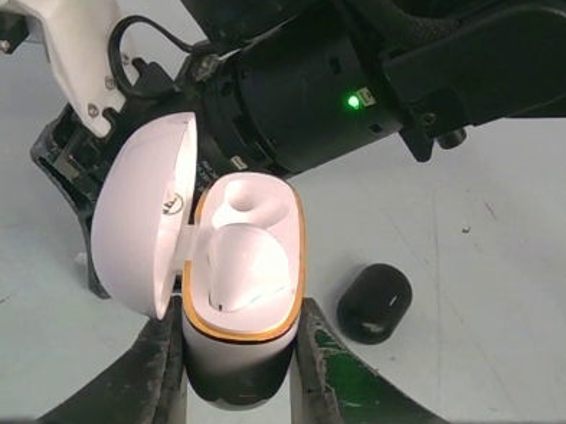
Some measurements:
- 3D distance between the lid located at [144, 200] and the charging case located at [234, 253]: 2 cm
